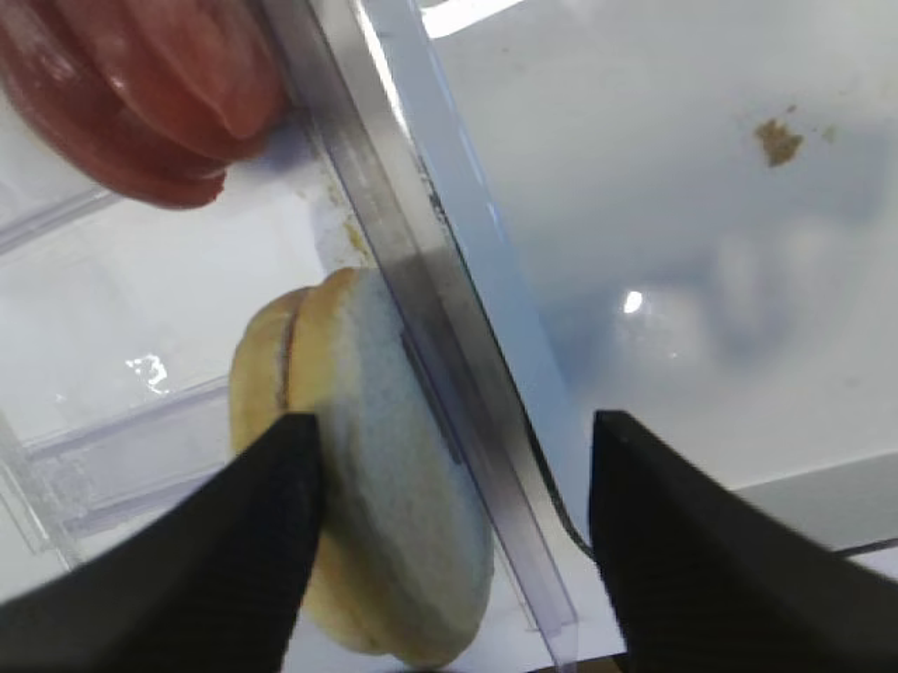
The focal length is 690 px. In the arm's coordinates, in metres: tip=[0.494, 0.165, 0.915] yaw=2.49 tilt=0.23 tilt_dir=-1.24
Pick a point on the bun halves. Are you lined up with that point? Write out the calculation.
Bun halves: at (372, 492)
Where the gripper would land: (505, 332)
Gap right in the picture: about -0.017 m
Gap up in the picture: about -0.011 m
Picture right, in the arm's axes = (cos(yaw), sin(yaw)) = (cos(2.49), sin(2.49)) = (-0.795, 0.606)
Picture up, in the arm's axes = (-sin(yaw), cos(yaw)) = (-0.606, -0.795)
Move = gap right * picture right + gap up * picture up = -0.017 * (-0.795, 0.606) + (-0.011) * (-0.606, -0.795) = (0.020, -0.002) m
New position = tip + move = (0.494, 0.165) + (0.020, -0.002) = (0.514, 0.163) m
Distance to move = sqrt(0.020^2 + (-0.002)^2) = 0.02010 m
Lined up (within 0.02 m)? 0.02010 >= 0.02, so no
